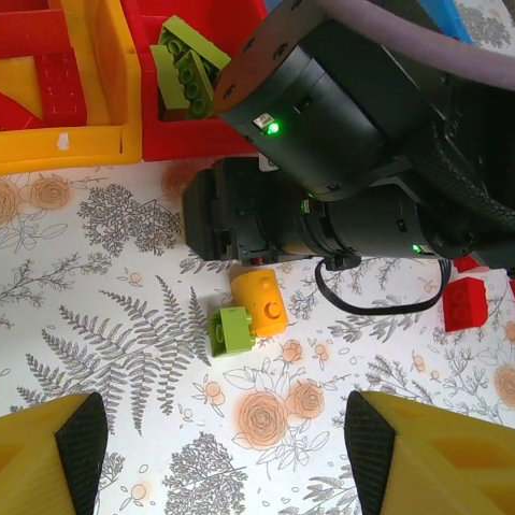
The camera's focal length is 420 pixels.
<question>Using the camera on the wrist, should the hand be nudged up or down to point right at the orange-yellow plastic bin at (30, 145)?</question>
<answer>up</answer>
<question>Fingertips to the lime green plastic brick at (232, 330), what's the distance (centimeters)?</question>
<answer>19.8</answer>
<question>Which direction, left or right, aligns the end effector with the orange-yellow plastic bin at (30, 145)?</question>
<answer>left</answer>
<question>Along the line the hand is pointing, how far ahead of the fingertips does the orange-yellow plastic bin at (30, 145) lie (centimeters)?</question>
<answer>21.4</answer>
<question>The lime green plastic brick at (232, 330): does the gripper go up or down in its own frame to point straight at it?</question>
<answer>down</answer>
